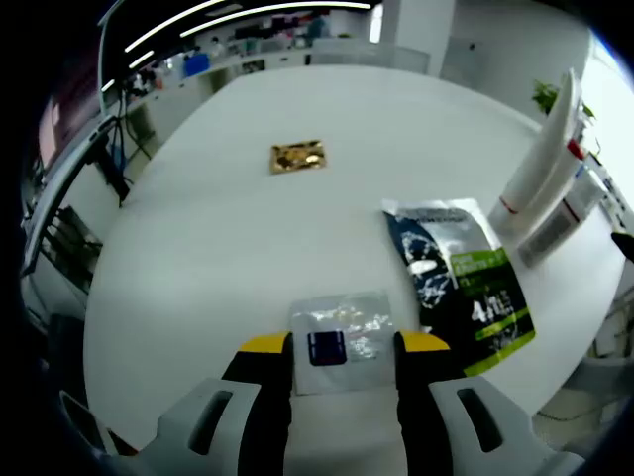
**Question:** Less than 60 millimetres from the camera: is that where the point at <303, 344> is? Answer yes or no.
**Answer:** no

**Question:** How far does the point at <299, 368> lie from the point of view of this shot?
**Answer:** approx. 11.1 centimetres

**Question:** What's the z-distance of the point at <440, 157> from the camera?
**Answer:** approx. 24.3 centimetres

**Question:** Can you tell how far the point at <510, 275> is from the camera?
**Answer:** approx. 14.2 centimetres

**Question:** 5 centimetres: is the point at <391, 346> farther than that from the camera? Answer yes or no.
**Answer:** yes

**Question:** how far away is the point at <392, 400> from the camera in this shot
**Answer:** approx. 10.0 centimetres

